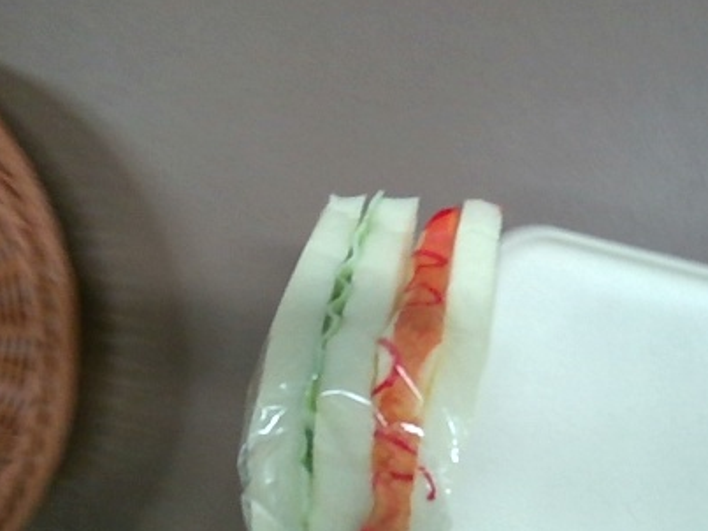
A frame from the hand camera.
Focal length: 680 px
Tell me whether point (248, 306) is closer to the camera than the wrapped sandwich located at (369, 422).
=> no
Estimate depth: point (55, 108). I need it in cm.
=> 36.1 centimetres
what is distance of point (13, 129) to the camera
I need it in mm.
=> 365 millimetres
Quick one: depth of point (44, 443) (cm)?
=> 31.1 centimetres
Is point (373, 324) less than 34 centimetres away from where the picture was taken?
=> yes
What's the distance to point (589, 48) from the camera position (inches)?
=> 12.1 inches
